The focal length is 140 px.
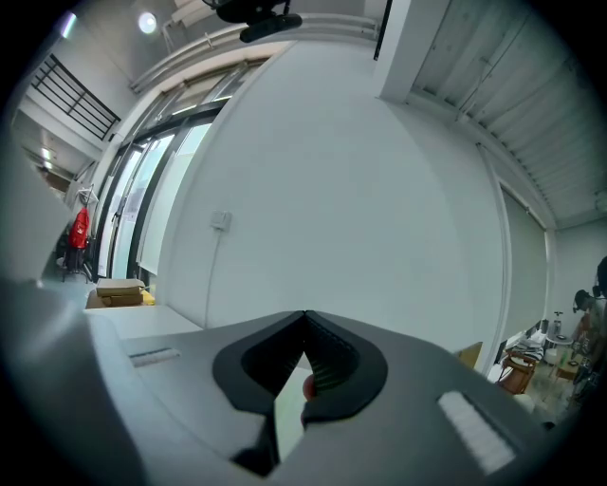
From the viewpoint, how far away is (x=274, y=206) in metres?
0.626

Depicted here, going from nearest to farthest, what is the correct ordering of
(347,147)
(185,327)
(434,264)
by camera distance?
(185,327) < (434,264) < (347,147)

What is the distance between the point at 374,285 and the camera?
546 mm

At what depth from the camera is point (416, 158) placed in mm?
631

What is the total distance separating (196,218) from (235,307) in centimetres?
48.9

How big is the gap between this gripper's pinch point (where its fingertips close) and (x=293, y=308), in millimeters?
493

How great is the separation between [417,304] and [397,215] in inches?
16.37

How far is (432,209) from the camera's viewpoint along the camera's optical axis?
22.96 inches

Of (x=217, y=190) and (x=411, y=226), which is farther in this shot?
(x=217, y=190)

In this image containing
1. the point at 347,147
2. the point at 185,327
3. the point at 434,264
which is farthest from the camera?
the point at 347,147

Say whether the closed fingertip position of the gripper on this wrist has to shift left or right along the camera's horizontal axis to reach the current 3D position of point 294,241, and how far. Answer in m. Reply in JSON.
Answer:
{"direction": "left", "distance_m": 0.038}

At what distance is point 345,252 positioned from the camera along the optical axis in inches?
22.65

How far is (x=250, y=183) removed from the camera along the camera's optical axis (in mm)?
651

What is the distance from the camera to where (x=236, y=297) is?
567 millimetres

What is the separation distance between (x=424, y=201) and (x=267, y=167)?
31.98 inches

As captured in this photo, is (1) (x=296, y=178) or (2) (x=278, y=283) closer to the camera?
(2) (x=278, y=283)

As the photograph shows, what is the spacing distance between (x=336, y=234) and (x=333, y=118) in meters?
0.717

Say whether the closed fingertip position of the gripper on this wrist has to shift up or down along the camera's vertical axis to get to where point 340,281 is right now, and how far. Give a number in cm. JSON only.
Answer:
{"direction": "down", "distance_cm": 11.1}

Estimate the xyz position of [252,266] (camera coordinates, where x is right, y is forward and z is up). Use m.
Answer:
(-0.225, 0.589, -0.109)

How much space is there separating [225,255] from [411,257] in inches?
33.11

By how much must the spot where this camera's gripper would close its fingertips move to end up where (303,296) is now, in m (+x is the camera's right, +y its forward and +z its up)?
(0.002, 0.446, -0.171)

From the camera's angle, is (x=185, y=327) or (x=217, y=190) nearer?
(x=185, y=327)

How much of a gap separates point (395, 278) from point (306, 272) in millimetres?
380

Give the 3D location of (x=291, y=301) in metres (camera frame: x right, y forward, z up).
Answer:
(-0.055, 0.551, -0.245)

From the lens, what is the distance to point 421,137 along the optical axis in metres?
0.656

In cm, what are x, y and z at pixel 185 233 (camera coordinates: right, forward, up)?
(-63.6, 63.0, 4.1)

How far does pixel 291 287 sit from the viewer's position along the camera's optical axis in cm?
56.3
